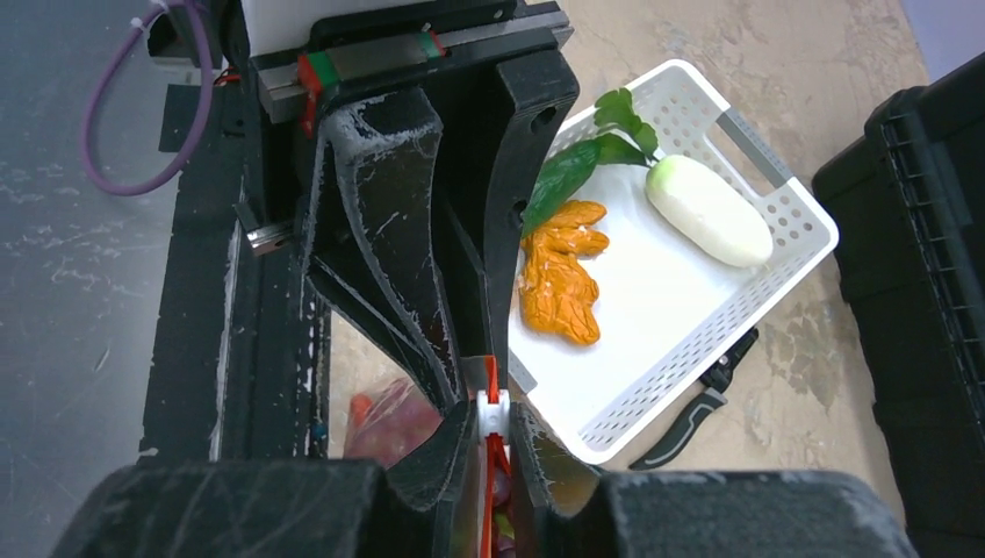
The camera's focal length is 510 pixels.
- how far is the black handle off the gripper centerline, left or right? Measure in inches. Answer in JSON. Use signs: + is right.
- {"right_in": 6.9}
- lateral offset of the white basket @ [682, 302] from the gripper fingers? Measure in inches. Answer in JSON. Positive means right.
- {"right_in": 6.6}
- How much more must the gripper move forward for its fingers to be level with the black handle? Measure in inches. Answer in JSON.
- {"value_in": 6.2}
